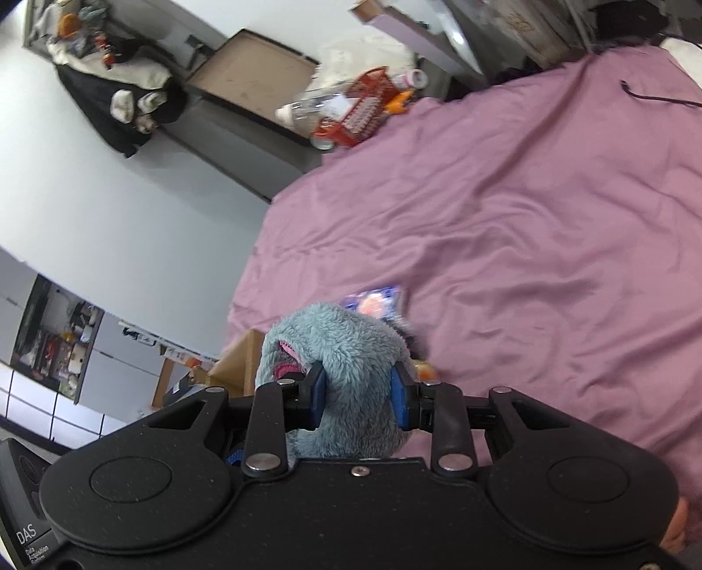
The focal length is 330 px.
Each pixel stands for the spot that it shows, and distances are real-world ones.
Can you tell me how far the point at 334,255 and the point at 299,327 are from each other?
0.367 m

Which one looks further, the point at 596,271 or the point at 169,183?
the point at 169,183

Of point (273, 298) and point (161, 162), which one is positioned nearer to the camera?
point (273, 298)

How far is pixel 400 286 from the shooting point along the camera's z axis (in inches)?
14.07

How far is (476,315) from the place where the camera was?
0.288 m

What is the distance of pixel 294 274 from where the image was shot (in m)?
0.575

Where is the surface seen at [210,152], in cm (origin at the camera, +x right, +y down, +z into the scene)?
(-79.4, -72.1, 149.7)

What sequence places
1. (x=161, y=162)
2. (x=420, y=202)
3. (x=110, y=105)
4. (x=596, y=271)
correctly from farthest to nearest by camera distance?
1. (x=161, y=162)
2. (x=110, y=105)
3. (x=420, y=202)
4. (x=596, y=271)

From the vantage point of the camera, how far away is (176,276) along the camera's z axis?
1.460m

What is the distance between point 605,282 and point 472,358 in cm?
13.5

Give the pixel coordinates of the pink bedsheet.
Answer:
[505,219]

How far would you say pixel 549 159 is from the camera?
0.293 metres

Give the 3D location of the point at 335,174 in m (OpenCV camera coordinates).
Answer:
(-0.048, -0.226, 0.619)

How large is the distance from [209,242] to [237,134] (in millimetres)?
953

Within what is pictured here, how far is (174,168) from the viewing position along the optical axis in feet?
4.714

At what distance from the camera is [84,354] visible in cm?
187.1

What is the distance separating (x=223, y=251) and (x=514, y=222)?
1.621 m

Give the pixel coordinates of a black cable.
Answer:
(658, 99)

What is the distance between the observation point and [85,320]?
1.965m
